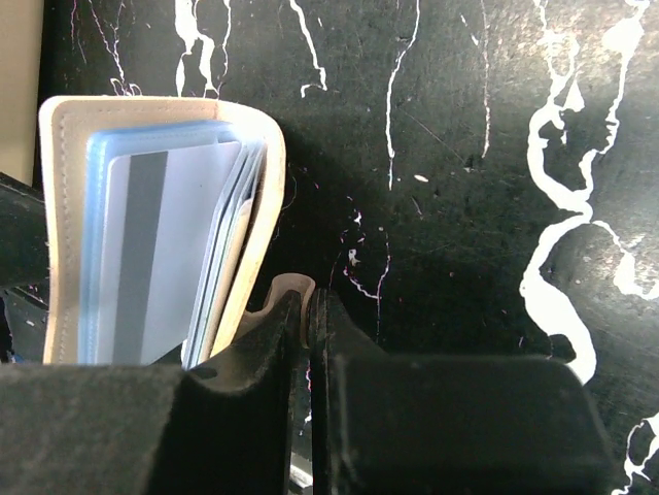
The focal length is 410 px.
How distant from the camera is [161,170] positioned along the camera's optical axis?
0.10 m

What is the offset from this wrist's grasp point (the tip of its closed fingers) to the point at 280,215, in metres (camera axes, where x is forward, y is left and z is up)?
(0.002, 0.010, 0.030)

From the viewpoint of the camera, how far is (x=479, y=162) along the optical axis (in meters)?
0.11

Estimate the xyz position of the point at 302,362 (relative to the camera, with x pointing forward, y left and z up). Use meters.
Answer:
(0.164, 0.011, -0.045)

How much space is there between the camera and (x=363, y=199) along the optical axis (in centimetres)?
13.5

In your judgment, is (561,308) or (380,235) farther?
(380,235)

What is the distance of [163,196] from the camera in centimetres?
10.6

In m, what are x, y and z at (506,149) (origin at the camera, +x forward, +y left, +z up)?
(0.110, -0.048, 0.028)

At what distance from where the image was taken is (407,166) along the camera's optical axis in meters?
0.12

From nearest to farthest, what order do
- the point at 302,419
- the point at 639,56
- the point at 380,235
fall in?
the point at 639,56
the point at 380,235
the point at 302,419

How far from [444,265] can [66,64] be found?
0.20 m

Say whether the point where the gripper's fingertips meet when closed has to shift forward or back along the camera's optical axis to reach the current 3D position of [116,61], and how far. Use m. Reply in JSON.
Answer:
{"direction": "forward", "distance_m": 0.027}

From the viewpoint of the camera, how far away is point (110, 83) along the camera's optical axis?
0.18 m

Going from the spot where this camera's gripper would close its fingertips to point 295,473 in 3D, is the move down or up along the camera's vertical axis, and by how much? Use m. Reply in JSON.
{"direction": "down", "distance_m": 0.089}

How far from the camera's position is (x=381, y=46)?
119 millimetres

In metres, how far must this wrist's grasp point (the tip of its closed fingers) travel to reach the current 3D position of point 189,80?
0.10

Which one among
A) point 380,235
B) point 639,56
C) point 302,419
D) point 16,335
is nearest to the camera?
point 639,56

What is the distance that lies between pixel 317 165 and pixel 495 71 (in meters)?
0.06

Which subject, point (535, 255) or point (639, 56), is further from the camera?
point (535, 255)

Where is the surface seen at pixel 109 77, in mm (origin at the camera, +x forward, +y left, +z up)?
(181, 100, 78)

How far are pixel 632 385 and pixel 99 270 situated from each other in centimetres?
14.3

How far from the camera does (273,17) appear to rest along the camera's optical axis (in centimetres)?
13.4

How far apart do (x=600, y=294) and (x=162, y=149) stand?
121mm

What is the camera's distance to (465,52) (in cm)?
10.9

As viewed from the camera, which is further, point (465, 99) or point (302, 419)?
point (302, 419)

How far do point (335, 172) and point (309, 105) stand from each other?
0.078ft

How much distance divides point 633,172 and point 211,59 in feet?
0.46
